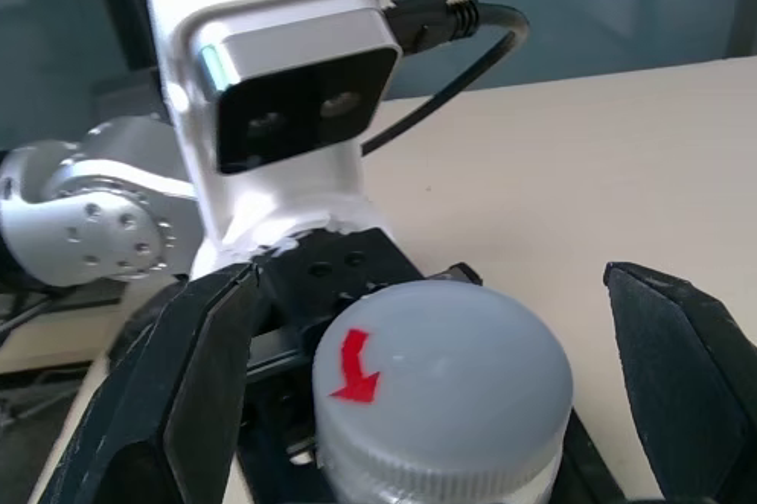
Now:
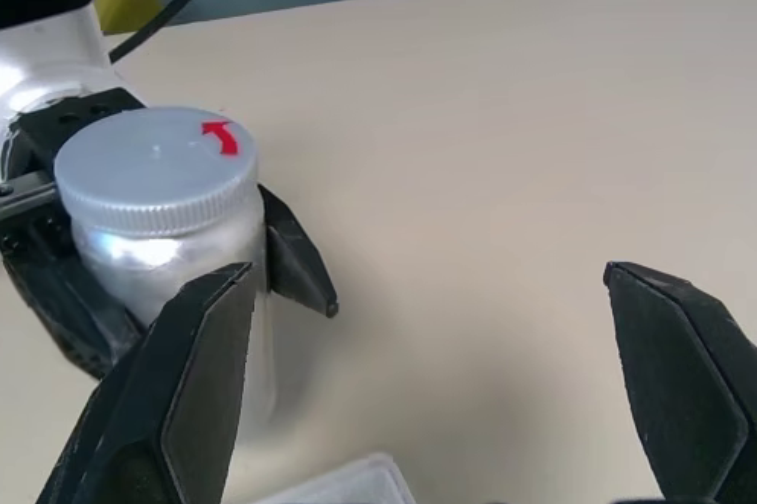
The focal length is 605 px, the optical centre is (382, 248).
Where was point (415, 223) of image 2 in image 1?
hidden
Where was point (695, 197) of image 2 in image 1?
out of view
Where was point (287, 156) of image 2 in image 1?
[490, 255]
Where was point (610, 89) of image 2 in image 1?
out of view
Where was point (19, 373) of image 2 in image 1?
hidden
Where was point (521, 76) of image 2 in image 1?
out of view
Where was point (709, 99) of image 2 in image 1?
out of view
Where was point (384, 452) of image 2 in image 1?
out of view
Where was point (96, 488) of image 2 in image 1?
on the gripper
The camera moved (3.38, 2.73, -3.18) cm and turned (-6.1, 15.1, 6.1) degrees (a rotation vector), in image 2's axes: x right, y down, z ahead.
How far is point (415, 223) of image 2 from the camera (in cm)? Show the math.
Match in image 1: hidden, so can't triangulate
Depth by eye ≈ 39.4 cm
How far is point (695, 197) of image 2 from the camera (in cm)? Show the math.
Match in image 1: out of view, so can't triangulate
Depth by eye ≈ 40.2 cm
